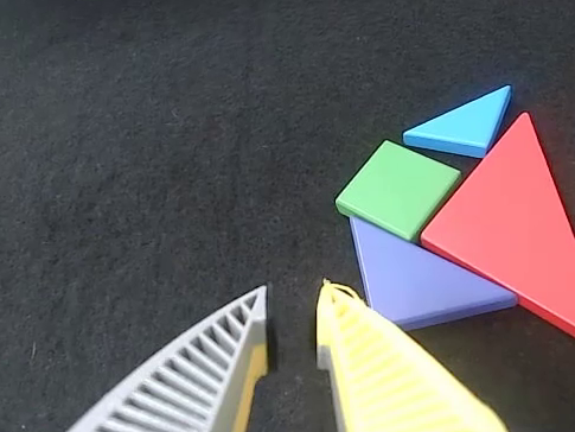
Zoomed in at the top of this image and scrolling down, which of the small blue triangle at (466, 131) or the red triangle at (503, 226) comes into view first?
The small blue triangle
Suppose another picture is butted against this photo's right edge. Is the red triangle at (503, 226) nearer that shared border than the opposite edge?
Yes
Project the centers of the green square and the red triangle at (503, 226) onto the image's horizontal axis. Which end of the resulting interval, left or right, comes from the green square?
Left
